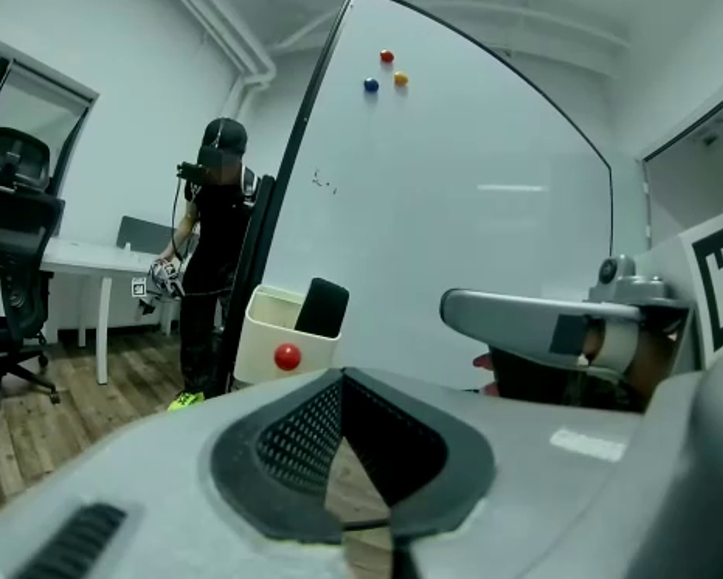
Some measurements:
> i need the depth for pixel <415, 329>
437 millimetres
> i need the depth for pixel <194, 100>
1346 millimetres
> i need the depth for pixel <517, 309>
102 millimetres
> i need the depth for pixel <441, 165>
405 millimetres
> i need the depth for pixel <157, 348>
1565 millimetres
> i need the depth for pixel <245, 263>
322 millimetres
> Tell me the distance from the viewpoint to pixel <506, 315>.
104 millimetres
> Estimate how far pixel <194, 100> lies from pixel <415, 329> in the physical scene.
2492 millimetres
